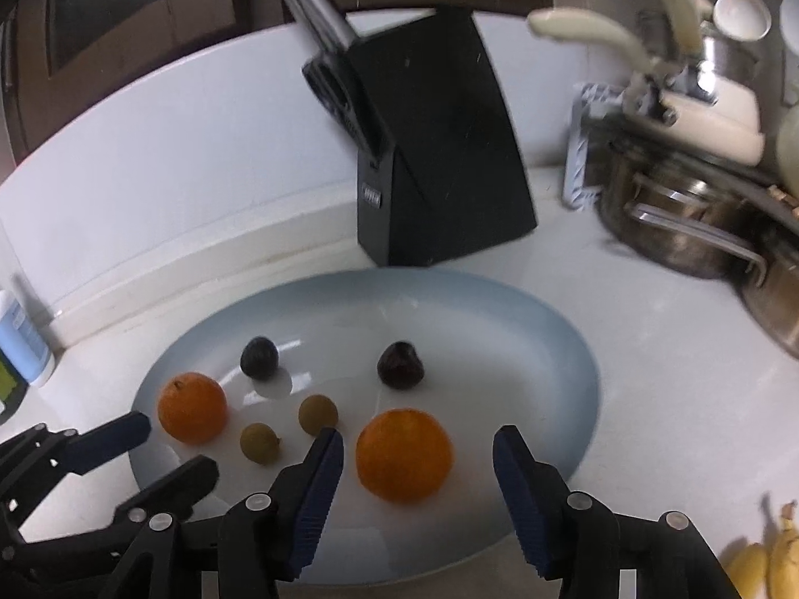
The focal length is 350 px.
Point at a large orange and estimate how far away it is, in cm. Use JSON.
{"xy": [404, 452], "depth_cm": 14.8}
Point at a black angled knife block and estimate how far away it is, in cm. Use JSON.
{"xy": [413, 91], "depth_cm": 20.1}
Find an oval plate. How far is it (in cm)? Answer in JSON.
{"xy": [502, 359], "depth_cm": 22.3}
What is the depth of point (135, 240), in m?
0.283
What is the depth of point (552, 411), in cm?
18.6
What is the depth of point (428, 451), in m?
0.149
